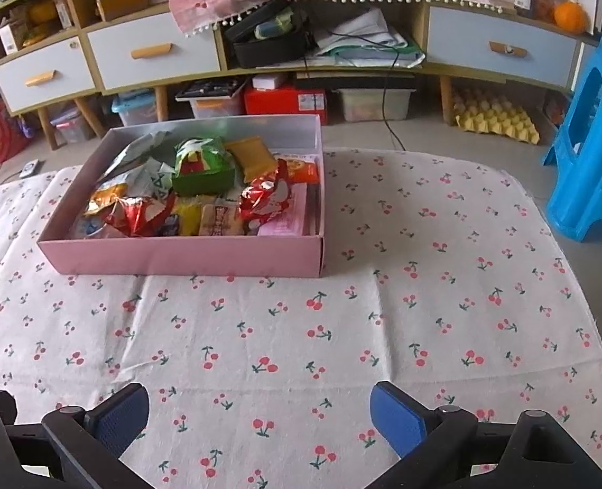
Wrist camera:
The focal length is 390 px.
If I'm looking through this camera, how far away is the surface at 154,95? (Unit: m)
The depth is 1.091 m.
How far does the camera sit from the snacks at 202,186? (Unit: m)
The snacks at 202,186 sits about 0.345 m away.
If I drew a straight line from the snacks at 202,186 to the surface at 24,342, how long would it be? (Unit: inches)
Just about 8.3 in.
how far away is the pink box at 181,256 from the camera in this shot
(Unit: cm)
30.1 cm from the camera.
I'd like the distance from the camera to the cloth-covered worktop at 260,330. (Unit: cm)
Estimated at 28.0 cm.
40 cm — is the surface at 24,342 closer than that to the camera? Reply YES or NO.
YES
